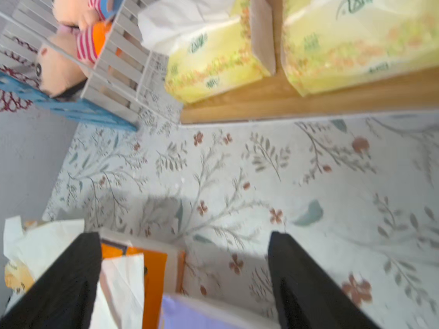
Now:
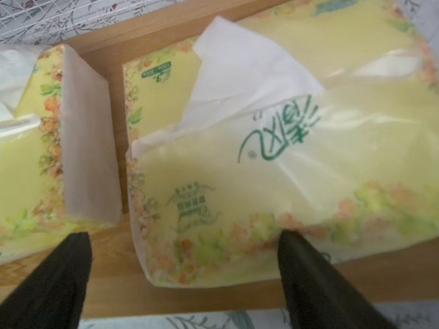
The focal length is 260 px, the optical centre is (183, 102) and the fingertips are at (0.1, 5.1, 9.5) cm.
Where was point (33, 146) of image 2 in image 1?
[237, 27]
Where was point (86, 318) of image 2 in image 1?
[253, 120]
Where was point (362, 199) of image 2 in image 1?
[404, 27]
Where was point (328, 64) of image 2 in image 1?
out of view
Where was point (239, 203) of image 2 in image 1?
[334, 39]
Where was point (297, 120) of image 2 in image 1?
out of view
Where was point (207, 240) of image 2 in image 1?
[315, 58]
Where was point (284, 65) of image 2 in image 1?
out of view
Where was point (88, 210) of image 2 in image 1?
[260, 57]
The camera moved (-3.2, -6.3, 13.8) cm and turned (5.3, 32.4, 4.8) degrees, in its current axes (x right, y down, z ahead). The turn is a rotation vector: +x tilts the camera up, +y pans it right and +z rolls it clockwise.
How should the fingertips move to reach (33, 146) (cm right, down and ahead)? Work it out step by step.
In image 1: (237, 27)
Lens distortion: small, but non-square pixels can throw off triangulation
Estimated depth ~ 12.0 cm
Right of the camera = (x - centre x) * depth / focal length = (33 - 183) * 12.0 / 260 = -6.9 cm
Down from the camera = (y - centre y) * depth / focal length = (146 - 102) * 12.0 / 260 = 2.0 cm
Offset = (right, down, depth) - fingertips = (-6.9, 2.0, 12.0) - (0.1, 5.1, 9.5) = (-7.0, -3.1, 2.5) cm
Would closing now pinch that exact spot? no
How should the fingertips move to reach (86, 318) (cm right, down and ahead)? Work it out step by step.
In image 1: (253, 120)
Lens distortion: small
Without the rotation = (253, 120) rotated by (-5.3, -32.4, -4.8) degrees = (104, 146)
Disparity in y = 146 - 318 = -172 px
Pixels from centre = 146 - 102 = 44 px
Depth = (focal length * move down - pixels from centre * move ahead) / disparity = (260 * (-6.3) - 44 * 13.8) / (-172) = (-1638 - 607.2) / (-172) = -2245.2 / (-172) = 13.1 cm
Right of the camera ~ -4.9 cm
Down from the camera ~ 10.2 cm
Offset = (right, down, depth) - fingertips = (-4.9, 10.2, 13.1) - (0.1, 5.1, 9.5) = (-5.0, 5.1, 3.6) cm
Would closing now pinch that exact spot? no
